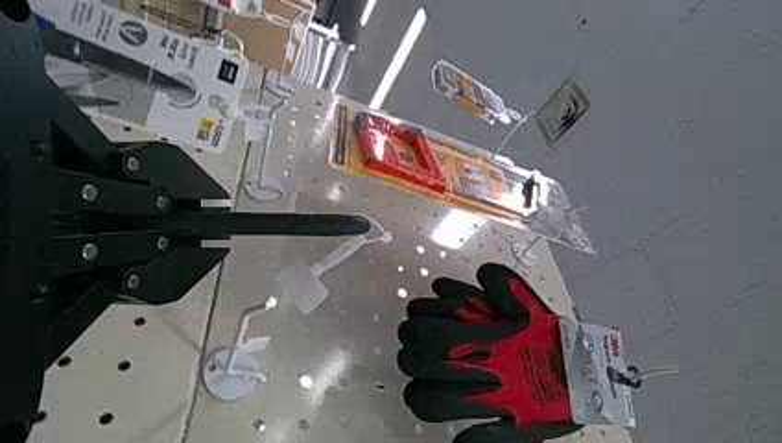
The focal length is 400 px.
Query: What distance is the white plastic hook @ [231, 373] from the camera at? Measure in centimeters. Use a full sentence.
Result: Judging by eye, the white plastic hook @ [231, 373] is 25.4 centimetres from the camera.
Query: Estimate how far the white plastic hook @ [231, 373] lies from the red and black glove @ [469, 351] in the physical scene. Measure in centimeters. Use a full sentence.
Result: The Euclidean distance from the red and black glove @ [469, 351] to the white plastic hook @ [231, 373] measures 15.1 centimetres.
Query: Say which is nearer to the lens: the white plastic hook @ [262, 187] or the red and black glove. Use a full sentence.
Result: Of the white plastic hook @ [262, 187] and the red and black glove, the shallower in depth is the red and black glove.
